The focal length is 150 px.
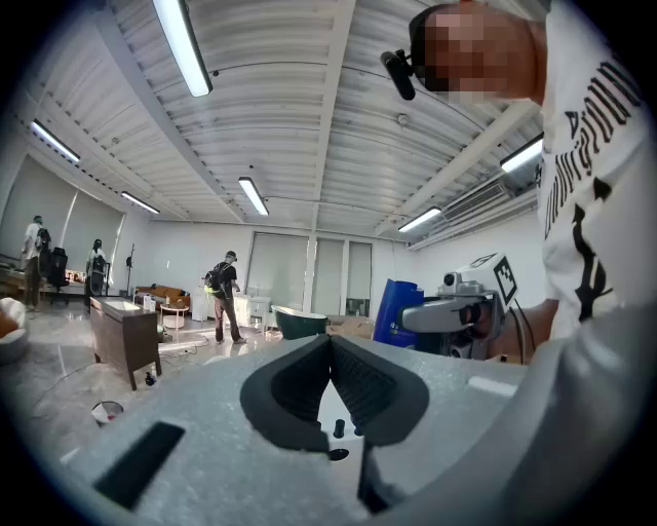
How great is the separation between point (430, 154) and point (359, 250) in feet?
10.44

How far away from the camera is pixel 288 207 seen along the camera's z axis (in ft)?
11.16

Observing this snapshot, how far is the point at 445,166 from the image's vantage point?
5.650 feet

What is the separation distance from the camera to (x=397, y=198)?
8.973 ft

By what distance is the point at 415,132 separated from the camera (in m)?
1.33

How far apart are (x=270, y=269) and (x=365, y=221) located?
2868 mm

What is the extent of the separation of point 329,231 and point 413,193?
2.51 meters

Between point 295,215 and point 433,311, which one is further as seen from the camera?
point 295,215

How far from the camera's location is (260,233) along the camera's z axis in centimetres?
421.9

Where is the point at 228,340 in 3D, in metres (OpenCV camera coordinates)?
(-1.968, 1.587, 2.524)

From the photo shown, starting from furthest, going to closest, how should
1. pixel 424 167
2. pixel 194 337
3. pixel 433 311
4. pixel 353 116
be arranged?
pixel 194 337 → pixel 424 167 → pixel 353 116 → pixel 433 311

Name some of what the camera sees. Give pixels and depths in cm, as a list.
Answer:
- hall (224, 292): 234.0 cm

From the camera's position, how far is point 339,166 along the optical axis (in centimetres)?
210.4

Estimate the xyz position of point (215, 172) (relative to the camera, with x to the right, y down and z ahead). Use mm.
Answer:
(-1943, -1495, 2088)

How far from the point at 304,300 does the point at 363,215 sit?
8.791ft

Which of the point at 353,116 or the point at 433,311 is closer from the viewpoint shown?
the point at 433,311

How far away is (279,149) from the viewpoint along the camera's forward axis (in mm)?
1782

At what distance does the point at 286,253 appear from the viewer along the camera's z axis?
4.25 meters
